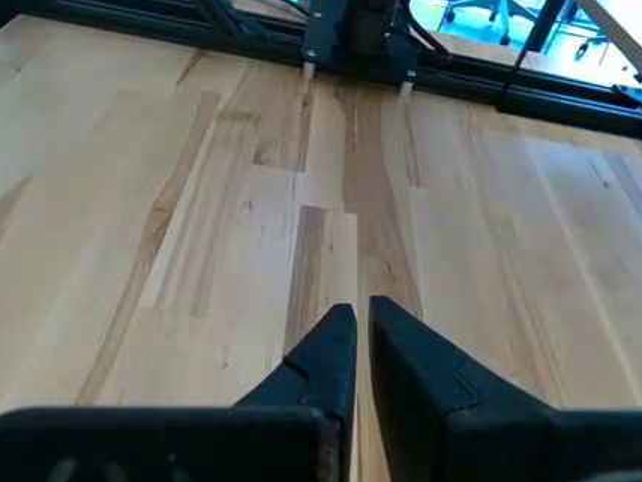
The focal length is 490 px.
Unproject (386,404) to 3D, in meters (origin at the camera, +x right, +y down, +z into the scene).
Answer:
(0.011, 0.029, 0.086)

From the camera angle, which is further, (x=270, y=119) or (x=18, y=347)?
(x=270, y=119)

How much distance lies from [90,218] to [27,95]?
166 mm

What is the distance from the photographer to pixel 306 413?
1.43 inches

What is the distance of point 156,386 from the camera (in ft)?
0.838

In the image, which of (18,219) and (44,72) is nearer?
(18,219)

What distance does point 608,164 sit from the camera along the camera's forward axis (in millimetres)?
502

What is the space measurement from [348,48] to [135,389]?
40.4 centimetres

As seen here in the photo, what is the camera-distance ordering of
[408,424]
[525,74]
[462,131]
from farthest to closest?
1. [525,74]
2. [462,131]
3. [408,424]

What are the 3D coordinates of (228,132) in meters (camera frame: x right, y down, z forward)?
(-0.080, -0.094, 0.421)

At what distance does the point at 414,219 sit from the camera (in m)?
0.386

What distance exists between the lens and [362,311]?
9.5cm

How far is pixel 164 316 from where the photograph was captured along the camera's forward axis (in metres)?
0.285

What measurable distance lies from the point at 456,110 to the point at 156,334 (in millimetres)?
399

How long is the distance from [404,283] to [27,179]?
0.902 ft

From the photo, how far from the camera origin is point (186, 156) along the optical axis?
0.389 meters

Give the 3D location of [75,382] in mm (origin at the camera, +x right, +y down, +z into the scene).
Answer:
(-126, 72, 248)

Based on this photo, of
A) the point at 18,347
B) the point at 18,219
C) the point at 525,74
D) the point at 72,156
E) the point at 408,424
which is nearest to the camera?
the point at 408,424

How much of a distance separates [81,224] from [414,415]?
1.006ft

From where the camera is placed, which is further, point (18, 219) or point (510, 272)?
point (510, 272)

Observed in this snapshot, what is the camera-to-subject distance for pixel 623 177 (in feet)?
1.610

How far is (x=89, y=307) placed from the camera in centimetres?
28.0

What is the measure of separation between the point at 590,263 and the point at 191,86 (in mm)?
387
